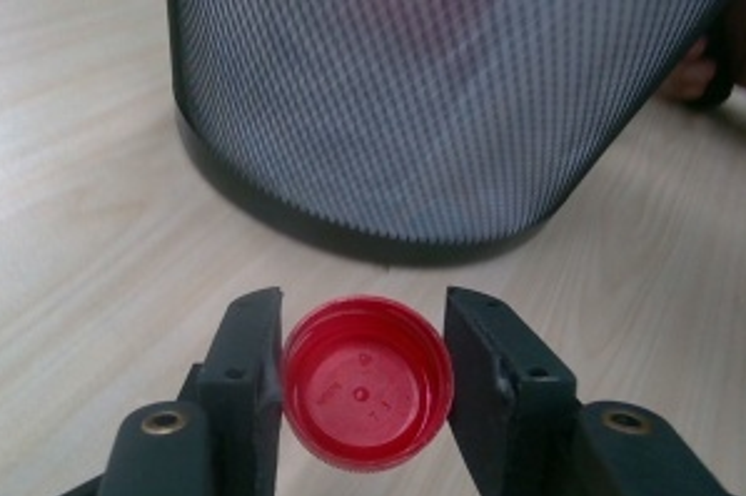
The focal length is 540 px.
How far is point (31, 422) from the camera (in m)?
0.144
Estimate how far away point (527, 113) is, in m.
0.159
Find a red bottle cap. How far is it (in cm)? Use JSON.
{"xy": [365, 355], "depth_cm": 9.5}
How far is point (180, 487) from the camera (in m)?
0.058
